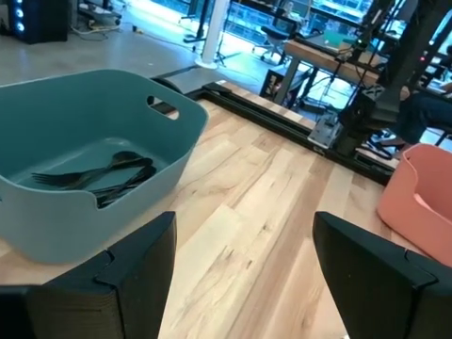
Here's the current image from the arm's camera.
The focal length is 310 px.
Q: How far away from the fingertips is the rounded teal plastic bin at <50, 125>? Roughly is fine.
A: 38 cm
